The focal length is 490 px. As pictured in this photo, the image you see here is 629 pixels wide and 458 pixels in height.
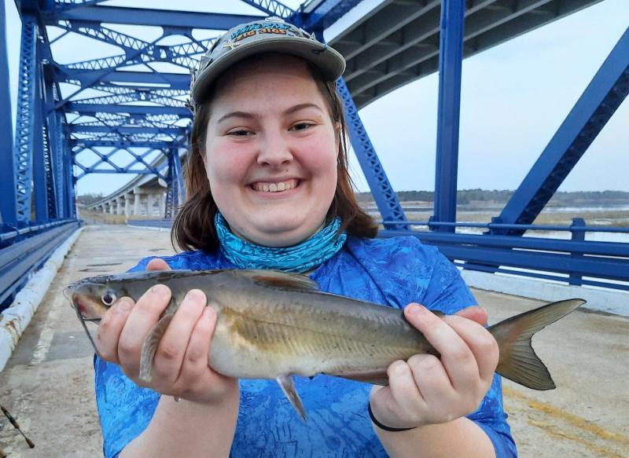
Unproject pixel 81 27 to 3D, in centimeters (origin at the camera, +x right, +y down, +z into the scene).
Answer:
(-692, -599, 1466)

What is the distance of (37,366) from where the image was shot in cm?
439

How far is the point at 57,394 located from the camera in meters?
3.79

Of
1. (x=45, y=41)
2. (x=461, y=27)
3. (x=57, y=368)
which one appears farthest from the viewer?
(x=45, y=41)

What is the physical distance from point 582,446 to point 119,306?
2.78m

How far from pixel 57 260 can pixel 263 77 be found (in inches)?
460

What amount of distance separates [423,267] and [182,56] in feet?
57.3

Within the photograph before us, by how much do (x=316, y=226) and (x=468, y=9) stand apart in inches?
413

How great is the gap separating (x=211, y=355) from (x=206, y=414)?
0.17 metres

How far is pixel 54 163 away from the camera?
22828mm

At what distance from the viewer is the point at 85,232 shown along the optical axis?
114 ft

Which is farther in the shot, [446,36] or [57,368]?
[446,36]

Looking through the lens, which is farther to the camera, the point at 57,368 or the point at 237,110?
the point at 57,368

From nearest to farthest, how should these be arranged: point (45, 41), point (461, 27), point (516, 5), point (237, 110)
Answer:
point (237, 110) → point (461, 27) → point (516, 5) → point (45, 41)

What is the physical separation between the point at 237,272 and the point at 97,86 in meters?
25.4

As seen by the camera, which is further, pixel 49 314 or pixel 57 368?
pixel 49 314

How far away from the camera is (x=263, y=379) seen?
161 centimetres

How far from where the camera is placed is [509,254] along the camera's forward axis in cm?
759

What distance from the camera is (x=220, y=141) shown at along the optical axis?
1.83 m

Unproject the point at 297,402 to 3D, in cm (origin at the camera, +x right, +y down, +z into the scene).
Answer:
(-5, 52, 147)

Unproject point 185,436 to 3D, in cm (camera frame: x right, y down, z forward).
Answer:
(-37, 59, 141)

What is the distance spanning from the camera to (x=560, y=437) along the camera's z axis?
300 cm

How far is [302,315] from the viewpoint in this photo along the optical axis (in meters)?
1.65
